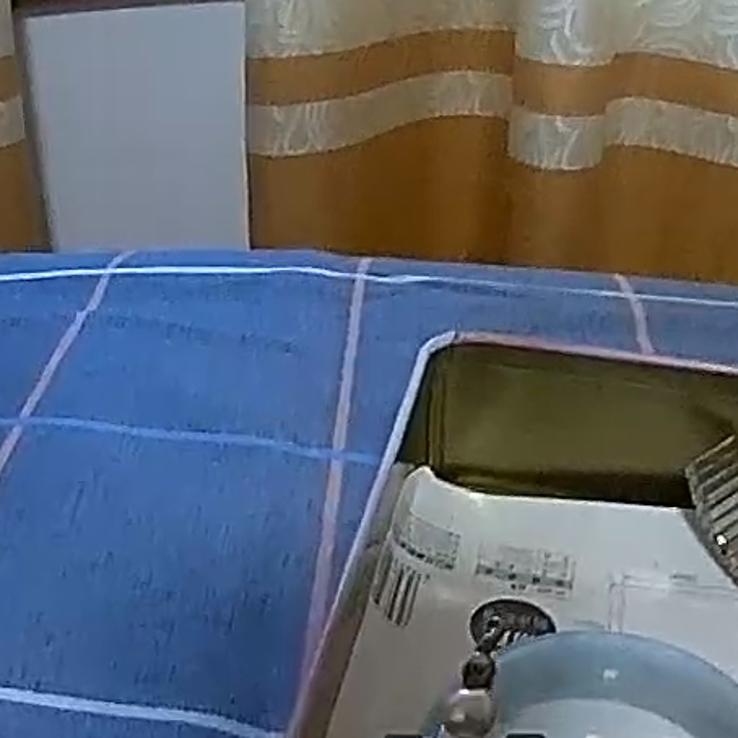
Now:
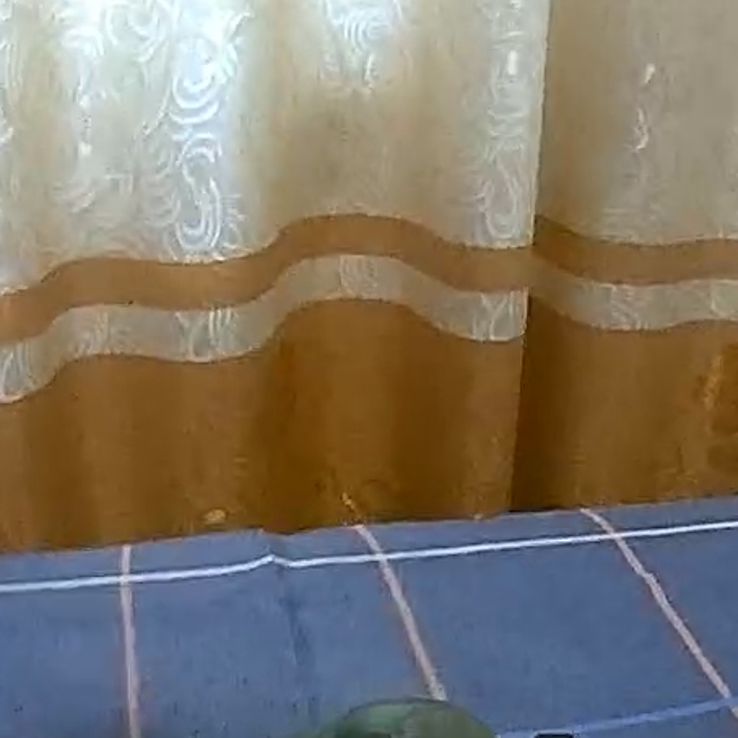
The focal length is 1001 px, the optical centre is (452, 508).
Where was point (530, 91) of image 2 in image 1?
out of view
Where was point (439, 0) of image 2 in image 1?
out of view
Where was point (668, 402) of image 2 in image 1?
out of view
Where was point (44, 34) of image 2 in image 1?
out of view
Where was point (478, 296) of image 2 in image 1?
out of view
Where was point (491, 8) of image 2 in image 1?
out of view
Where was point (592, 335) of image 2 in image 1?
out of view
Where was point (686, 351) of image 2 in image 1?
out of view
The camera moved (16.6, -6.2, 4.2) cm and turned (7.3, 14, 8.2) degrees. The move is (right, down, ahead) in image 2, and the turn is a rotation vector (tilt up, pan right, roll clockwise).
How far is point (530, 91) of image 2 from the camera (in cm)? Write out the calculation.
Same point in image 1: out of view, so can't triangulate
Depth by eye: about 60.3 cm
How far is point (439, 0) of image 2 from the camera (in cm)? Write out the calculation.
Same point in image 1: out of view, so can't triangulate
Depth by eye: about 60.5 cm
